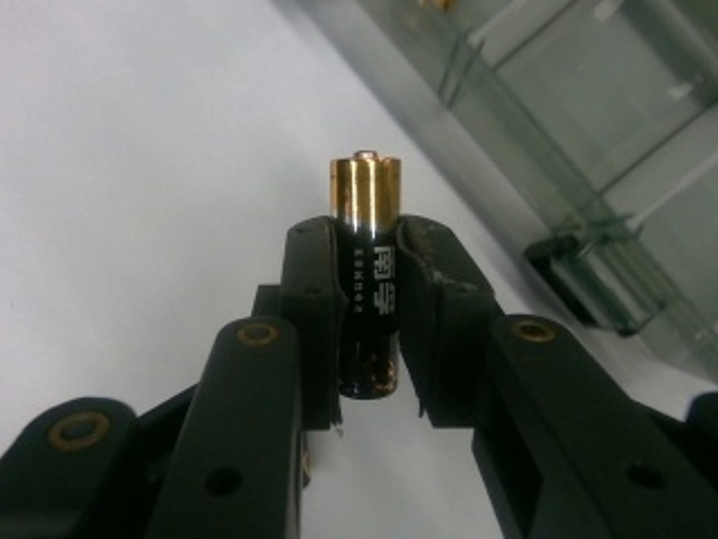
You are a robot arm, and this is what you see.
Input: Tell me how far into the scene the spot at (387, 416) sits, measured from the camera. Answer in cm. No need to be exact. Just the number.
Output: 14
Input: Tell me how far into the scene the spot at (396, 149) sits, measured from the camera. Answer in cm. No need to be exact. Just the number.
Output: 14
Input: Tell me how far into the scene the spot at (595, 147) sits, measured from the camera. Answer in cm. No need to be exact. Just the number.
Output: 14
Input: Tell me how far into the scene the spot at (30, 261) sits, measured from the camera. Answer in cm. No need to be exact. Just the number.
Output: 14
Input: Tell me how far into the scene the spot at (25, 382) sits, measured from the camera. Answer in cm. No need to be exact. Just the number.
Output: 14
Input: Tell me how far into the scene the spot at (445, 79) sits, measured from the camera. Answer in cm. No need to be exact. Just the number.
Output: 12
